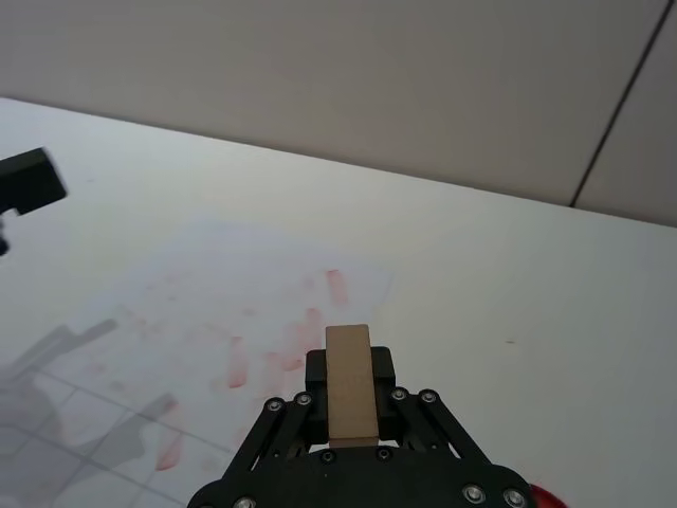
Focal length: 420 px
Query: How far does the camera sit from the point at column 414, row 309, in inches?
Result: 13 in.
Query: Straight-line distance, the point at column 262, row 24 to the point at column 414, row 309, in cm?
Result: 33 cm.
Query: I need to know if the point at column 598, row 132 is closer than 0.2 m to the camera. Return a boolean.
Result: False
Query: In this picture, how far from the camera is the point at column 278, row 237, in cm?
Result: 40 cm.
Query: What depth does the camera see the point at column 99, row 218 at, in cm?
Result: 40 cm.
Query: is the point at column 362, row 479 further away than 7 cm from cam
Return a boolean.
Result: True
